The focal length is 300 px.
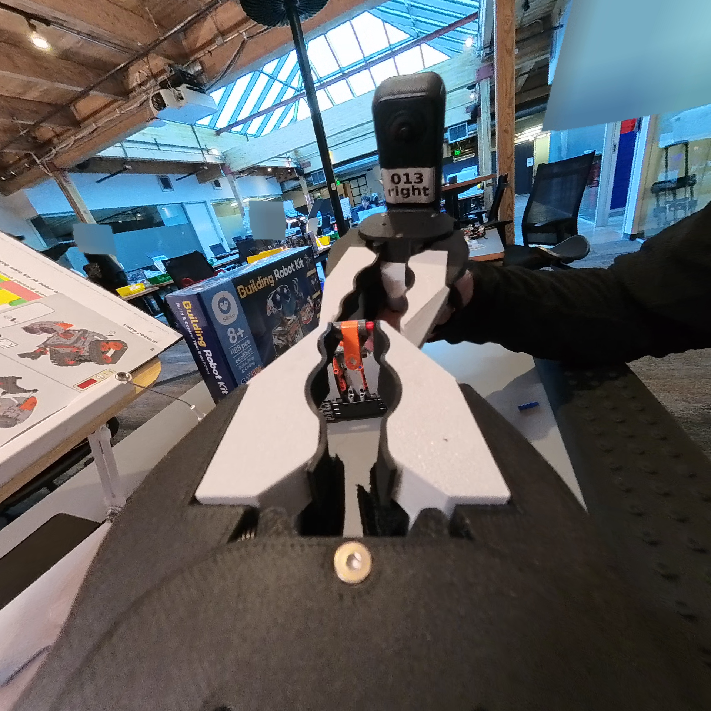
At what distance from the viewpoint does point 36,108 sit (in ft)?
14.257

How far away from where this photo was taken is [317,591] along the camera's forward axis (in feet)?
0.151

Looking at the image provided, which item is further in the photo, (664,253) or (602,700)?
(664,253)

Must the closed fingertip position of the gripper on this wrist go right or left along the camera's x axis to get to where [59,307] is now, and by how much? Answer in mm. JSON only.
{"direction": "left", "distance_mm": 323}

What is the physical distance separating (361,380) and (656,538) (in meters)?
0.301

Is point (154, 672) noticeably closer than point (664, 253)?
Yes

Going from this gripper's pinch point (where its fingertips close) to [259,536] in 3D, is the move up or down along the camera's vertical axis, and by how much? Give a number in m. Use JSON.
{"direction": "down", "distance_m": 0.050}

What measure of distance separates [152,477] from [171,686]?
0.129 ft

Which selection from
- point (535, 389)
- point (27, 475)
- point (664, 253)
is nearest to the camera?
point (27, 475)

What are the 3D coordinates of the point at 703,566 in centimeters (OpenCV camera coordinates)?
(22.2, 13.4, 19.0)

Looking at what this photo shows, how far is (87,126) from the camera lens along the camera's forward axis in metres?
4.747

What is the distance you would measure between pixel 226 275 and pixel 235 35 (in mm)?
5044

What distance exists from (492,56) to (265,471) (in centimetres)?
729.3

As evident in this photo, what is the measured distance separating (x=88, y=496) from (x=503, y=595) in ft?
1.875

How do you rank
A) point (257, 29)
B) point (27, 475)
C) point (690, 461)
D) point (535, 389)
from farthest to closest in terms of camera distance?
1. point (257, 29)
2. point (535, 389)
3. point (690, 461)
4. point (27, 475)

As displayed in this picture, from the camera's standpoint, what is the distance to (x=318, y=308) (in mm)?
646

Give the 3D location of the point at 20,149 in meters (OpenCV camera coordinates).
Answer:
(-5.567, -3.425, 4.958)

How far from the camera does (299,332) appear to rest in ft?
1.880

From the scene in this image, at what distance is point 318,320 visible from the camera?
0.646 meters

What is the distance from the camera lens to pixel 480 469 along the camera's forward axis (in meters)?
0.068

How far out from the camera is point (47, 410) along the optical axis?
0.239 m

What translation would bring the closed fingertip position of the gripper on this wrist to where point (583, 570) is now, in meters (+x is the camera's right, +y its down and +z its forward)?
(0.039, 0.053, -0.100)

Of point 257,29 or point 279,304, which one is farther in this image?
point 257,29

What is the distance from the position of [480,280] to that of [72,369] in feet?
1.329

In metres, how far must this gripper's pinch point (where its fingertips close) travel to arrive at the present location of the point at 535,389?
0.359

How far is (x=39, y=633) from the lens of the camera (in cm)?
25.9

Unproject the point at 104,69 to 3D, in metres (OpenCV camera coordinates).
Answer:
(-3.394, -3.880, 4.041)
